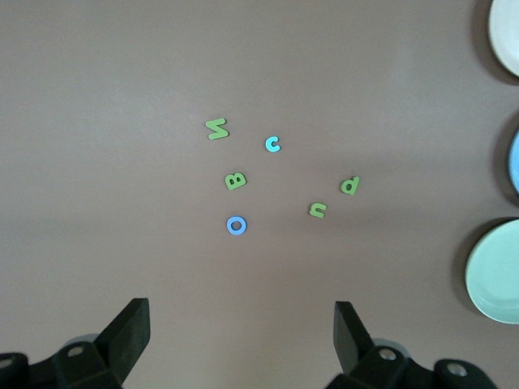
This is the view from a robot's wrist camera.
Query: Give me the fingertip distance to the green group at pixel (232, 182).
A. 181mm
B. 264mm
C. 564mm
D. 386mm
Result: D
